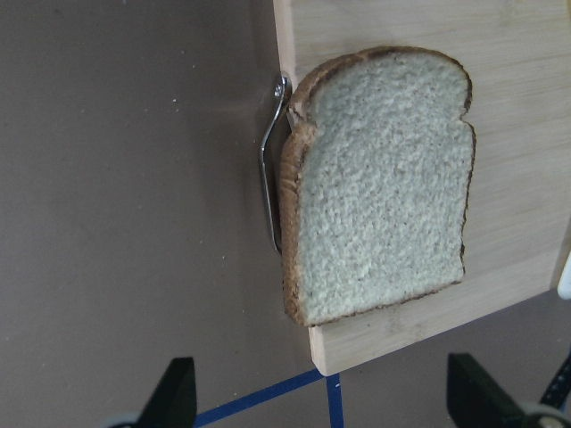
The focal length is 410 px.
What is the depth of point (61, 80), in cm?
16.6
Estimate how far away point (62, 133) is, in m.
0.171
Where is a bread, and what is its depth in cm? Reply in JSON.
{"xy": [376, 168], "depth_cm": 20.0}
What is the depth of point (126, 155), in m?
0.183
